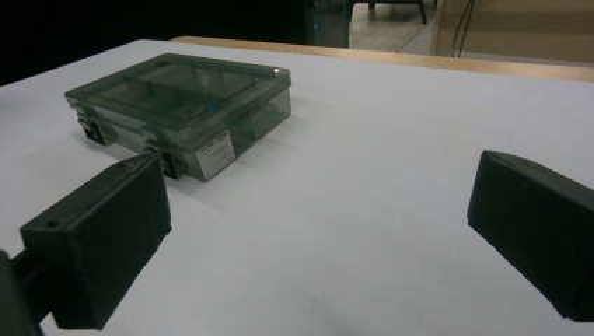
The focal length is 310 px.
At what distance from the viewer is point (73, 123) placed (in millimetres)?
360

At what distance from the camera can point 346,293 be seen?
15.9 cm

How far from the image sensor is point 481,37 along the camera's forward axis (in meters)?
1.291

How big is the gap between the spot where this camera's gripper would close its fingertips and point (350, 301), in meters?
0.078

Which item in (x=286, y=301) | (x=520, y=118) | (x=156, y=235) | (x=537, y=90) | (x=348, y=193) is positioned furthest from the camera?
(x=537, y=90)

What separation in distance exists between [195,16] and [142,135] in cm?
107.3

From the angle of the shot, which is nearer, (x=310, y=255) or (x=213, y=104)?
(x=310, y=255)

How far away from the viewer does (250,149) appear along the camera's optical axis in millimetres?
281

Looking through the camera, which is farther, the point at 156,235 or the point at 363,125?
the point at 363,125

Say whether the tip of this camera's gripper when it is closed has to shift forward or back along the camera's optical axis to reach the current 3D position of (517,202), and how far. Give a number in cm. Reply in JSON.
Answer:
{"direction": "back", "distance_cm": 4.0}

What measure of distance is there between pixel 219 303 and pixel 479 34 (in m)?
1.532

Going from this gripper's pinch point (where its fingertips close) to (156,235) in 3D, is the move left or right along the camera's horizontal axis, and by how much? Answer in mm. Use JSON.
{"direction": "left", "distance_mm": 46}

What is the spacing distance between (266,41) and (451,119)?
4.525 feet

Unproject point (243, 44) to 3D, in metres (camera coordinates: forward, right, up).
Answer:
(0.623, -0.110, 0.254)

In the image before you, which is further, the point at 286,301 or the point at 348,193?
the point at 348,193

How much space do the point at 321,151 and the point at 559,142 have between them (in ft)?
0.613

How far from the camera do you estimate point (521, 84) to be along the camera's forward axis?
31.7 centimetres

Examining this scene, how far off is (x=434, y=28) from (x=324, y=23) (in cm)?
69.0

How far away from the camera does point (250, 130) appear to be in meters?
0.274

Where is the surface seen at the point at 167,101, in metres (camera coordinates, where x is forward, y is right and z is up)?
(0.301, -0.128, 0.066)

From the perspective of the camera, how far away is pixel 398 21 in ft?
10.247

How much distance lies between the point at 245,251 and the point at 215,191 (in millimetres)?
68

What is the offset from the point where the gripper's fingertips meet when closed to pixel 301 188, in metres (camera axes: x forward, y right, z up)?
(0.117, -0.005, -0.009)

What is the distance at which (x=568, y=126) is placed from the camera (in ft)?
0.822

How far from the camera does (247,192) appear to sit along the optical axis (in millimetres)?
232

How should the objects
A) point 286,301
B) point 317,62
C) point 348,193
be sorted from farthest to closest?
point 317,62
point 348,193
point 286,301

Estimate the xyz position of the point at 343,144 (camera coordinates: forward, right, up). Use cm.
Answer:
(26.9, 4.2, 2.0)
